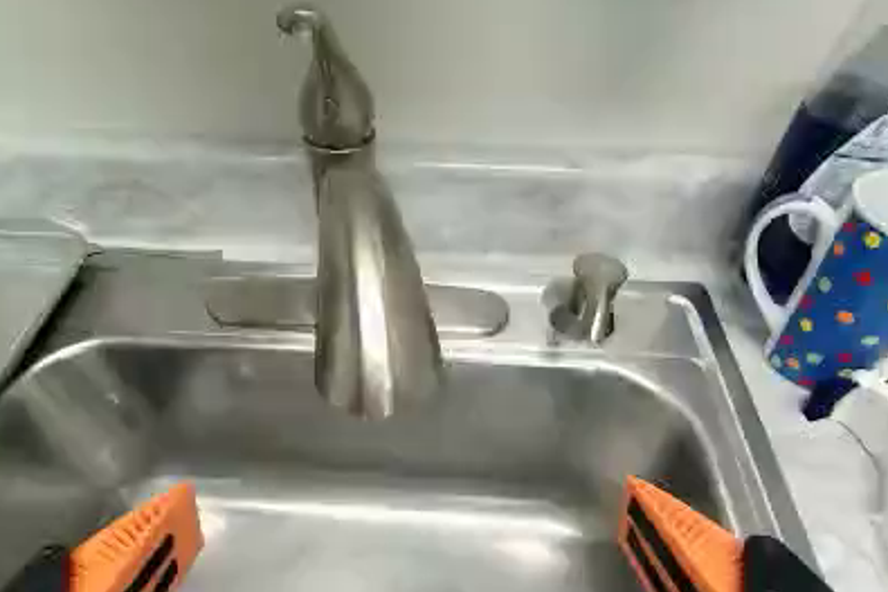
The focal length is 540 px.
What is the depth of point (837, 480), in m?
0.36
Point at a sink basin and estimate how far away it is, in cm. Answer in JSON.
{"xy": [432, 541], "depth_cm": 54.7}
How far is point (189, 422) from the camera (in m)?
0.52
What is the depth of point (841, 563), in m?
0.33
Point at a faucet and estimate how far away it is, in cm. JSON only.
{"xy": [376, 343], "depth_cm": 28.0}
